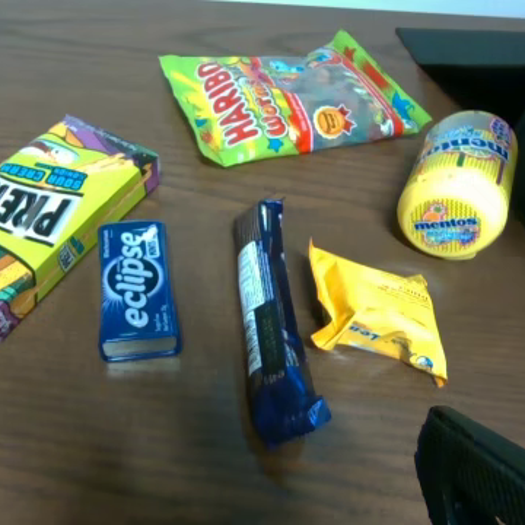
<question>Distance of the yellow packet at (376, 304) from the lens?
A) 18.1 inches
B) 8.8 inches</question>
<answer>B</answer>
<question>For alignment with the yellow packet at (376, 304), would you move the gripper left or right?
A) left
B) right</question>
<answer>B</answer>
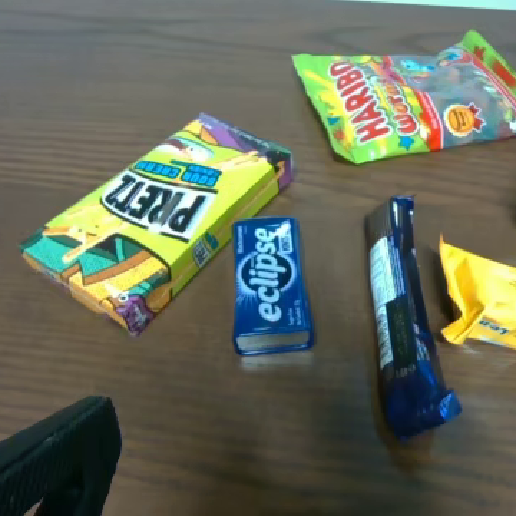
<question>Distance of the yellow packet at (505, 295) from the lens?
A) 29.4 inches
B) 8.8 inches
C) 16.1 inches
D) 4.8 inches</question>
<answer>B</answer>
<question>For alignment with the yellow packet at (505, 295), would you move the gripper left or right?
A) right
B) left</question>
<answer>A</answer>
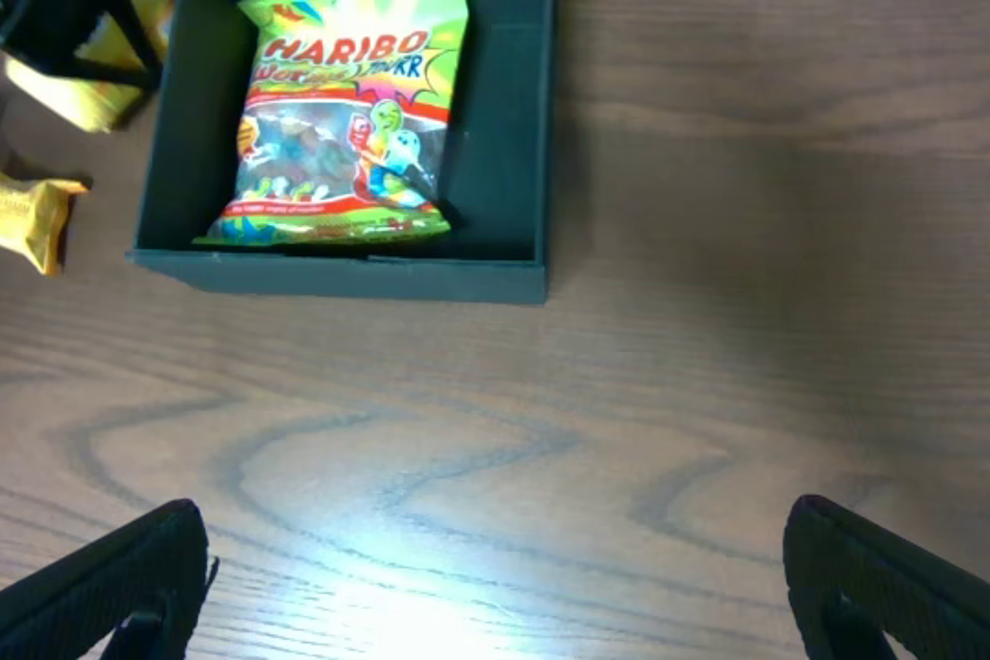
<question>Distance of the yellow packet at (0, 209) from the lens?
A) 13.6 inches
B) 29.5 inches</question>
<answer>A</answer>
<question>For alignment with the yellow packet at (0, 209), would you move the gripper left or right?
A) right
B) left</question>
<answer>B</answer>
